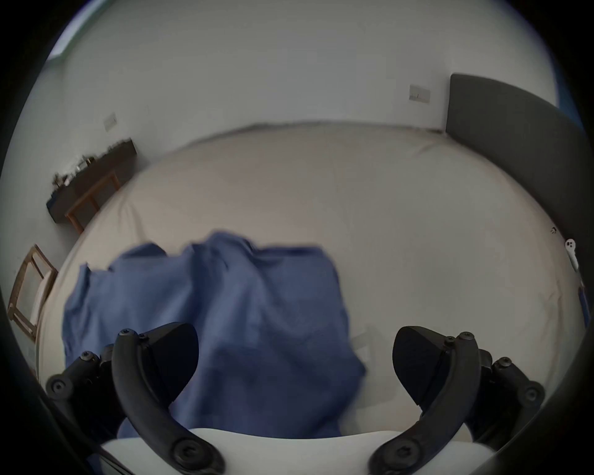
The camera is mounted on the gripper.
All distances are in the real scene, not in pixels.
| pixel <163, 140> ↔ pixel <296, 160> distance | 1.10 m |
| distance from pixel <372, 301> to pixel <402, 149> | 0.53 m |
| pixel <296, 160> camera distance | 0.40 m |
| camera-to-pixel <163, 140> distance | 0.83 m |
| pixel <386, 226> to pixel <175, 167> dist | 0.70 m |
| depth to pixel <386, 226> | 0.21 m |
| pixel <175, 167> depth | 0.53 m |
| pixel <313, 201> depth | 0.26 m |
